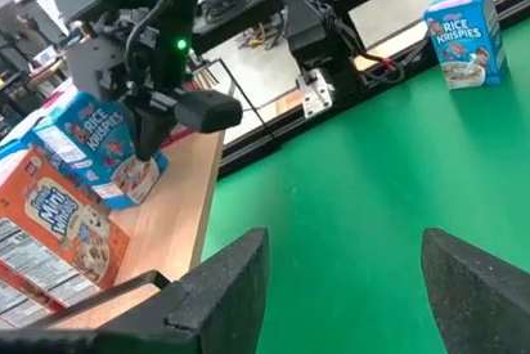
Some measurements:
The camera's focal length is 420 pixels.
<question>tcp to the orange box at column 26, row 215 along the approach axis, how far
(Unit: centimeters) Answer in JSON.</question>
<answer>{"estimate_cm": 18.4}</answer>
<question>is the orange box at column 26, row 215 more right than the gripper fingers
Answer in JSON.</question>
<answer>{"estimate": false}</answer>
